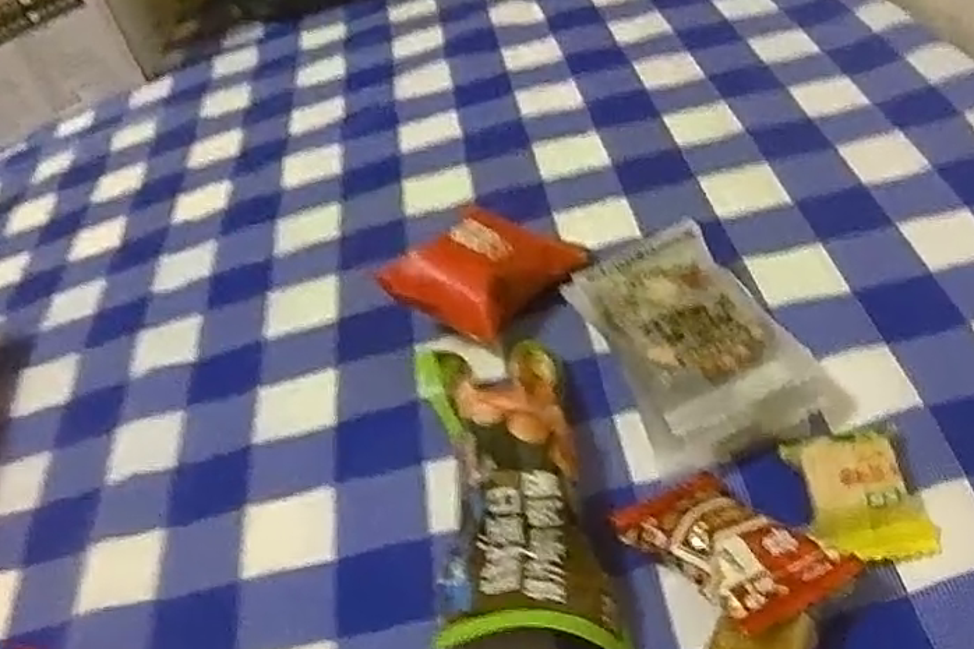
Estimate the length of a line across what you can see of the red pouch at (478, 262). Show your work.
Actual size ≈ 3.6 cm
Edge pixels: (450, 230), (524, 313)
Size in the image = √((524 - 450)² + (313 - 230)²) = 111 px
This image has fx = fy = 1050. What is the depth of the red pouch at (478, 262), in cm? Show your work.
Depth = focal length · actual size / size in the image = 1050 · 3.6 / 111 = 34.1 cm
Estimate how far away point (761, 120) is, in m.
0.39
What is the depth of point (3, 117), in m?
0.58
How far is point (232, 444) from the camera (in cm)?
32.6
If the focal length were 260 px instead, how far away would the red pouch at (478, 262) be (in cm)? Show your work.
Depth = focal length · actual size / size in the image = 260 · 3.6 / 111 = 8.4 cm
